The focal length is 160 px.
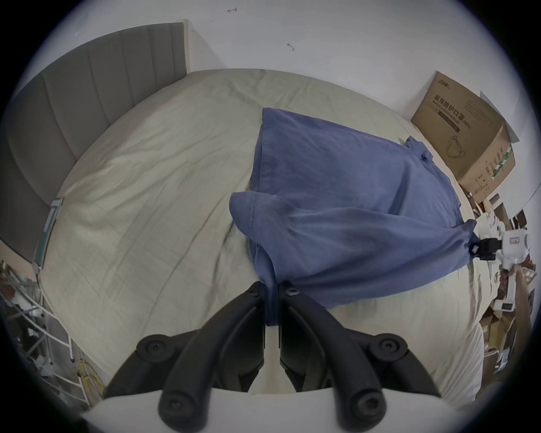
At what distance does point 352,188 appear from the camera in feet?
0.70

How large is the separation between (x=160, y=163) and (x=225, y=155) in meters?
0.11

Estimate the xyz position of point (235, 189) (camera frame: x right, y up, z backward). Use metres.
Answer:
(-0.043, 0.033, -0.191)

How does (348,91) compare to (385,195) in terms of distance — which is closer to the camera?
(385,195)

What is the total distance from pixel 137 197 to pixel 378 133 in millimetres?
576

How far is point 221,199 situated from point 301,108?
33.8 cm

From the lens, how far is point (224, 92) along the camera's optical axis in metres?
0.37

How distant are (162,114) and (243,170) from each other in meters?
0.32

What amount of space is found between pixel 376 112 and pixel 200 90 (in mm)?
709

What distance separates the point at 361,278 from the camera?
13.8 cm

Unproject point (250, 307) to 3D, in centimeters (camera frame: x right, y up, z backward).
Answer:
(-1.1, -4.7, -7.5)

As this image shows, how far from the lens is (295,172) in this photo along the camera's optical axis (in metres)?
0.22

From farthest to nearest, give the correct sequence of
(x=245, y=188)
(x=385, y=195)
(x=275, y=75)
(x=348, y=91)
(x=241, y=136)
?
(x=348, y=91)
(x=275, y=75)
(x=241, y=136)
(x=385, y=195)
(x=245, y=188)

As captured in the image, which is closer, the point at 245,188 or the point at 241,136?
the point at 245,188

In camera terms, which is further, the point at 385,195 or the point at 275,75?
the point at 275,75

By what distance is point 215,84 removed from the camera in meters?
0.42

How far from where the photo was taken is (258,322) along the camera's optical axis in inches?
2.97

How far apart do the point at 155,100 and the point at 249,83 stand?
0.34 meters

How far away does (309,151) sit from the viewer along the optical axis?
9.57 inches

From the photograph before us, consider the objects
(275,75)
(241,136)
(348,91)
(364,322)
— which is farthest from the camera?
(348,91)

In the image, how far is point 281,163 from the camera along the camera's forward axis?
221 mm

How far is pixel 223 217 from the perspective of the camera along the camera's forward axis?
17.0 cm

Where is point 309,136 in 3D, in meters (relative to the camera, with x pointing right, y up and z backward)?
(0.072, 0.149, -0.266)
